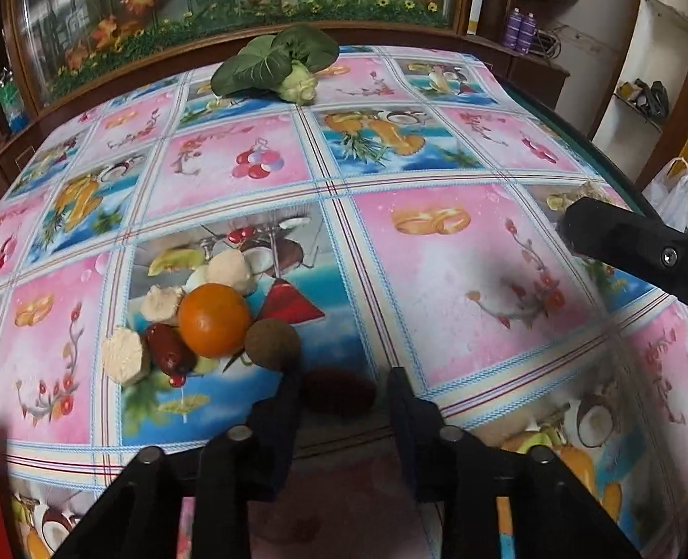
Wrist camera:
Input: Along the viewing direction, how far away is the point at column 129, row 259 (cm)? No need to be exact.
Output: It's about 16 centimeters away.
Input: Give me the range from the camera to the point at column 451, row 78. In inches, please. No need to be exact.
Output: Close to 14 inches.
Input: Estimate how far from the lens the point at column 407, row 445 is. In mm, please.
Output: The point at column 407, row 445 sits about 79 millimeters away.
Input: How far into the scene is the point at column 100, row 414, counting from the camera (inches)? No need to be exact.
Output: 4 inches or so.
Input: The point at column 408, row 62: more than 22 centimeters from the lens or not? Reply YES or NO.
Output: YES
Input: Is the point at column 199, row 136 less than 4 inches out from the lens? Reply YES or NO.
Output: NO
